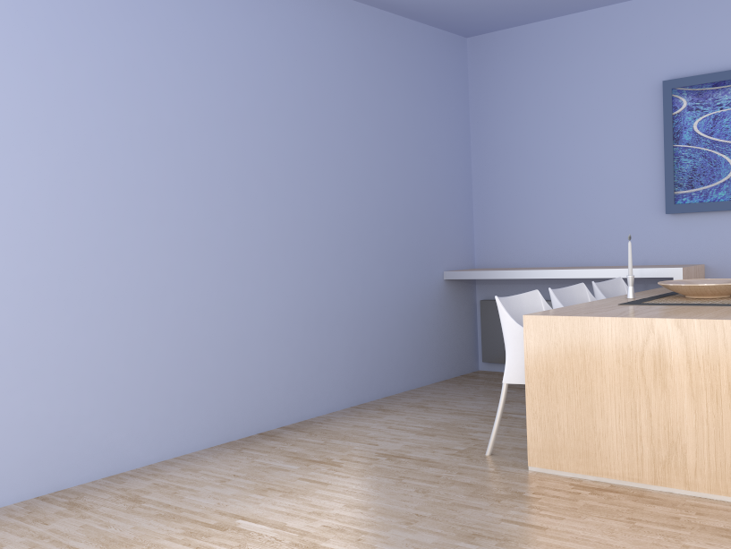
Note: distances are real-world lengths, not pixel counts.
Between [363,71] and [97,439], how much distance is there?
296 centimetres

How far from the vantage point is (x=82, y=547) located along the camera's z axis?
2945 millimetres

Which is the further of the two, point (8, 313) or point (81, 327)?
point (81, 327)

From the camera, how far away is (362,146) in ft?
17.7

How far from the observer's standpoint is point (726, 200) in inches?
202

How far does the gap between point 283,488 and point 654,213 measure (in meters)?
3.39

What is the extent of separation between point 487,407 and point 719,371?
212 centimetres

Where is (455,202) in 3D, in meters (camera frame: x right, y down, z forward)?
(0.72, -0.57, 6.26)

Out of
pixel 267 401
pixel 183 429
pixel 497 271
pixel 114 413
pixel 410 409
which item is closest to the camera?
pixel 114 413

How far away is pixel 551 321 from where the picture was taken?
3.50 m

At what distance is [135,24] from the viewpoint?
404 cm

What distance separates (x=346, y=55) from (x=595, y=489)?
326 centimetres

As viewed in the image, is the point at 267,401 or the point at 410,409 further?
the point at 410,409

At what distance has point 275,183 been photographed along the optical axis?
4.76 metres

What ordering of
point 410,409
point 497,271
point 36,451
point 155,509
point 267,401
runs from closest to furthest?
point 155,509 < point 36,451 < point 267,401 < point 410,409 < point 497,271

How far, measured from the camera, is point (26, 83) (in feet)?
11.8

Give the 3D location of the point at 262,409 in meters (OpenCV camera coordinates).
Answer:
(-0.60, 0.79, 4.66)

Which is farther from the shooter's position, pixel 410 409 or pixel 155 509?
pixel 410 409

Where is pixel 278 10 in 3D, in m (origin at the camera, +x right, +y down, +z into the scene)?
(-0.52, -1.58, 4.80)

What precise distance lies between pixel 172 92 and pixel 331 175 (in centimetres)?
127

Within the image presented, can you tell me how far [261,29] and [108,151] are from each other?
1.31 m

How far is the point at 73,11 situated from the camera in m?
3.79

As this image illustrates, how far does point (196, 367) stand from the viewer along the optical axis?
14.1 feet
